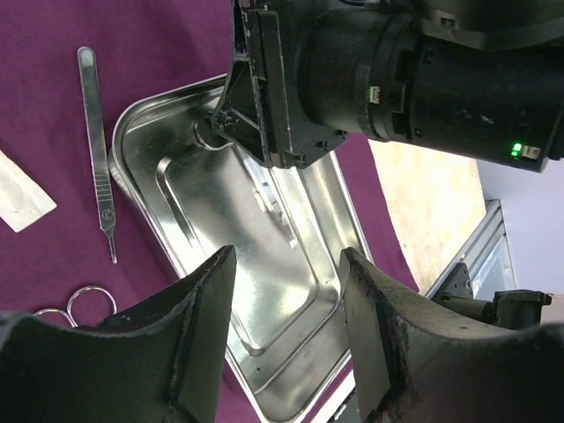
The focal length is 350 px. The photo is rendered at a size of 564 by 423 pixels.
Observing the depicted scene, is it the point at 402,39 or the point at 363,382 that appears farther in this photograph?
the point at 402,39

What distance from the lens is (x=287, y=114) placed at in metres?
0.165

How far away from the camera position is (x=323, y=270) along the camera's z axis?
33.3cm

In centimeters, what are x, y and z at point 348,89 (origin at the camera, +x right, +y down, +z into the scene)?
(2.6, -5.2, 14.6)

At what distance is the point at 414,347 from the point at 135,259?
198 millimetres

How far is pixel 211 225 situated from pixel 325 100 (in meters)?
0.137

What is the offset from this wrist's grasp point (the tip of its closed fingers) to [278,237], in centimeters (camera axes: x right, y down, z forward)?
(-0.8, 0.3, 15.0)

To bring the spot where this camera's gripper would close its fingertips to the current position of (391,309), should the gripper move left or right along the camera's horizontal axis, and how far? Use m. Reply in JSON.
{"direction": "right", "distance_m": 0.024}

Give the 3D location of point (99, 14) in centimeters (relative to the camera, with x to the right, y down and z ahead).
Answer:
(-11.4, -12.1, 20.8)

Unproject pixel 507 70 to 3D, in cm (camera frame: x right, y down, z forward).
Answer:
(7.0, -4.5, 10.8)

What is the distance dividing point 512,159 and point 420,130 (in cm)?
3.3

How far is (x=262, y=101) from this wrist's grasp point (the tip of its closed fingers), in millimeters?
81

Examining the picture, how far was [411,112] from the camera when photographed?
5.20 inches

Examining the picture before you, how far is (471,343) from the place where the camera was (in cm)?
4.4

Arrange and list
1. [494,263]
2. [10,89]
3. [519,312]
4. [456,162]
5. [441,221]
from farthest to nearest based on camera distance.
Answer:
[494,263] > [456,162] > [441,221] > [519,312] > [10,89]

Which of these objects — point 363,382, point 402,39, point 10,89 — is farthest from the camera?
point 10,89

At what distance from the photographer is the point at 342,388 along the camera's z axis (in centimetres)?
35.1

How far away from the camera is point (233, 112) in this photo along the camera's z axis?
220 millimetres

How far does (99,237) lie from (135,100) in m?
0.090

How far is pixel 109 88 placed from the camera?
211 mm

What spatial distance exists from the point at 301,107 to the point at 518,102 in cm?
9.2

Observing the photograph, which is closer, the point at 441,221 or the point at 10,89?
the point at 10,89

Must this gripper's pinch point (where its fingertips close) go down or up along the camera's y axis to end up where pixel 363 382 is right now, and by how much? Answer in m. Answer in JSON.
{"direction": "down", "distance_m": 0.033}

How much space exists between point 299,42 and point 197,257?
0.161m

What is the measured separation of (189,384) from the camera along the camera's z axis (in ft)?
0.269

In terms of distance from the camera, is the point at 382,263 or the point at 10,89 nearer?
the point at 10,89

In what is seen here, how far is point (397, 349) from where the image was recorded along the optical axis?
71 millimetres
